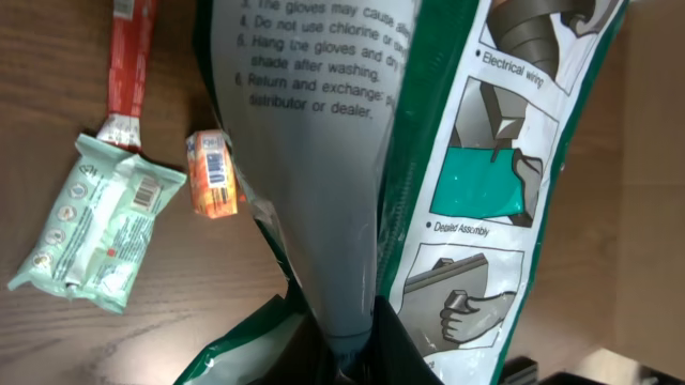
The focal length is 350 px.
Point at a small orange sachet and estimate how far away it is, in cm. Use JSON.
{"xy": [212, 172], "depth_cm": 29.7}
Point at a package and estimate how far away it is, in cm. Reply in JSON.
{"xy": [450, 160], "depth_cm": 9.3}
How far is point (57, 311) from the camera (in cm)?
28.9
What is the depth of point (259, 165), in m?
0.07
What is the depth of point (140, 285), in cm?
31.9
